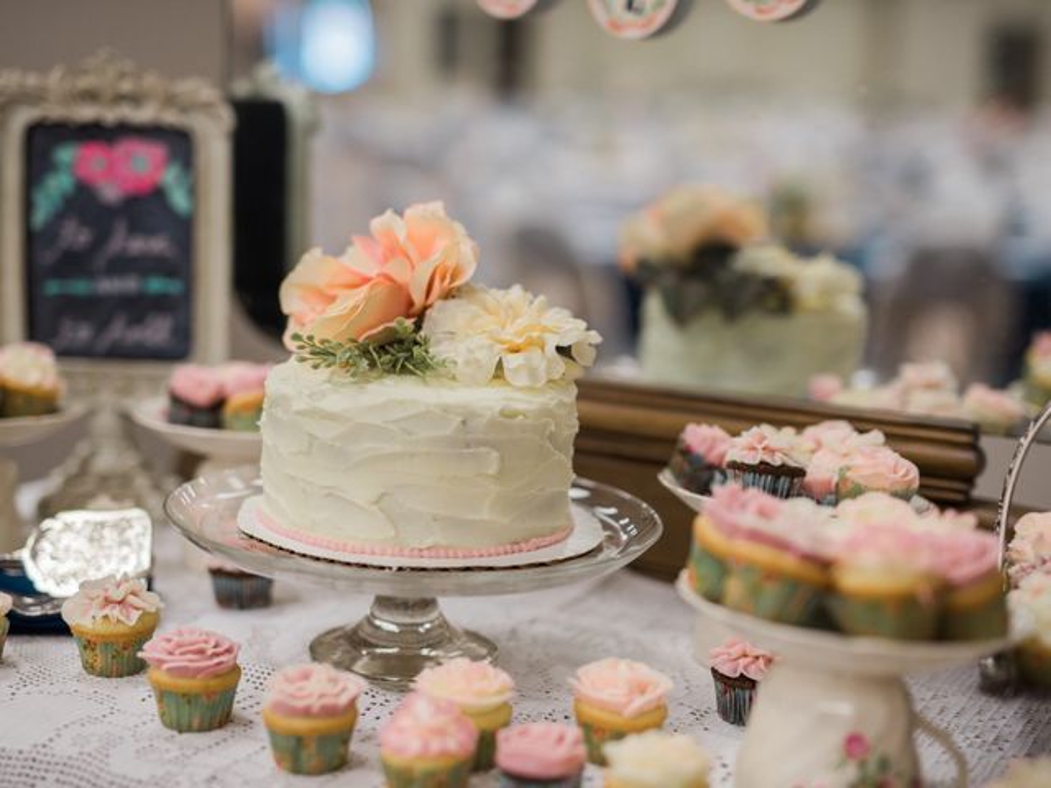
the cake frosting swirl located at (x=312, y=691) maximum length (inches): 1.6
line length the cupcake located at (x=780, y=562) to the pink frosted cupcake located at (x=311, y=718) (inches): 8.4
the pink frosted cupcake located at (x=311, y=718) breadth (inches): 1.5
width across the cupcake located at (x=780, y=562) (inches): 1.8
